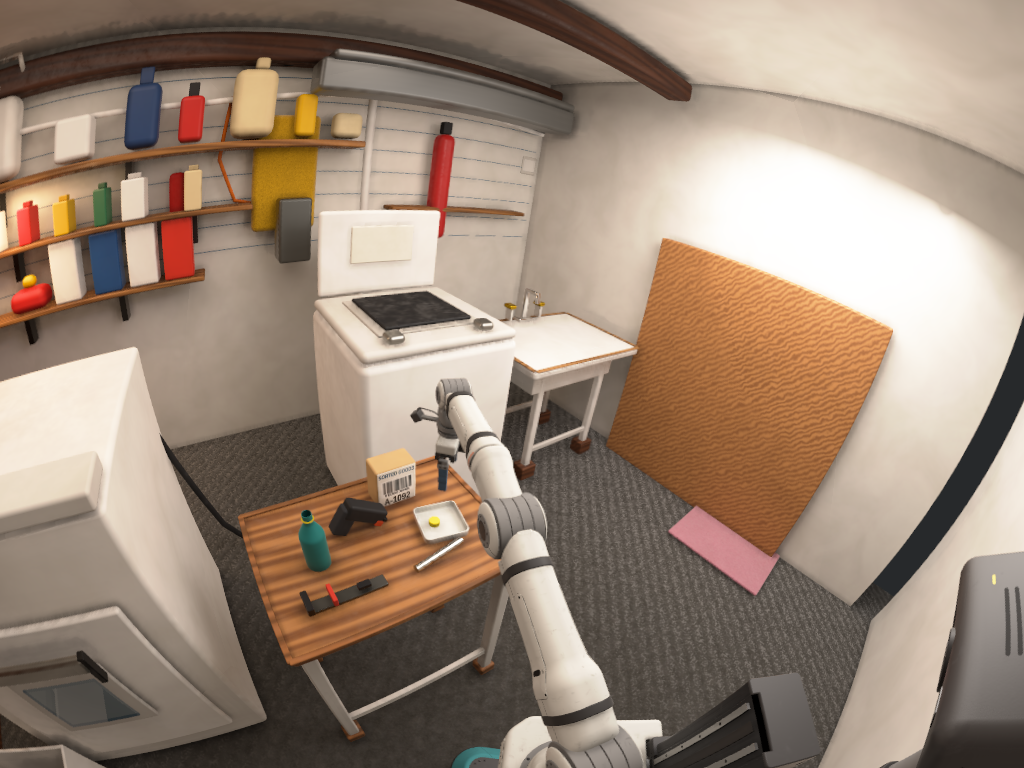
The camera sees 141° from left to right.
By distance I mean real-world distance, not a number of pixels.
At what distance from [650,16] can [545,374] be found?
1860mm

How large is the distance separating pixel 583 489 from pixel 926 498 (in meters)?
2.184

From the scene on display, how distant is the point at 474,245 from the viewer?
3.183 metres

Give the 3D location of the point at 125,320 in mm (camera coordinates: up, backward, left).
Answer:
(367, -1654, 2231)

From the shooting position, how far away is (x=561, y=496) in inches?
101.00

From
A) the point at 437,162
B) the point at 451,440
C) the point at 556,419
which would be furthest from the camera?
the point at 556,419

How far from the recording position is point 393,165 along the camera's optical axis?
245.6cm

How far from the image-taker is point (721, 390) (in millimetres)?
2305

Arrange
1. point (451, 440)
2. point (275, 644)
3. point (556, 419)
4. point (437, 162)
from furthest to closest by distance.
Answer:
point (556, 419) > point (437, 162) > point (275, 644) > point (451, 440)

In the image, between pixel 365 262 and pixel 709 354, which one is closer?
pixel 365 262

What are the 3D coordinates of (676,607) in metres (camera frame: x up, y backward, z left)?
(-1.173, -1.856, -0.863)

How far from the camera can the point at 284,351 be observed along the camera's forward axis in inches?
100.79

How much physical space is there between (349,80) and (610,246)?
6.720 feet

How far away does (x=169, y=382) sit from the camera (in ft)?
6.773

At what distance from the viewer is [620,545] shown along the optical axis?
2.237m

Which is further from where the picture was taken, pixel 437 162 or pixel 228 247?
pixel 437 162

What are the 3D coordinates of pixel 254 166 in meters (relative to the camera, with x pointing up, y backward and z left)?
(1.220, -1.806, 1.444)

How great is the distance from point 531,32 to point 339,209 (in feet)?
5.260

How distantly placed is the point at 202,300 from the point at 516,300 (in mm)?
2598

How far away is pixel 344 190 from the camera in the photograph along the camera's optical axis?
2.333 metres

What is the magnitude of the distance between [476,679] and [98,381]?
1.760m

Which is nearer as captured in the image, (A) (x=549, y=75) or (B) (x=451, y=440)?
(B) (x=451, y=440)

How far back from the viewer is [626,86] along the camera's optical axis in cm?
235.5
